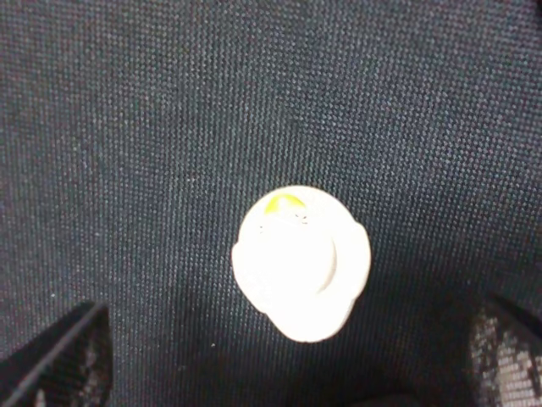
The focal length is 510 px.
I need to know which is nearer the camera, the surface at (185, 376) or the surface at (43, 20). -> the surface at (43, 20)
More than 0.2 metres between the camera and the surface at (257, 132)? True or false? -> false
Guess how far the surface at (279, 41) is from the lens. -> 0.162 metres
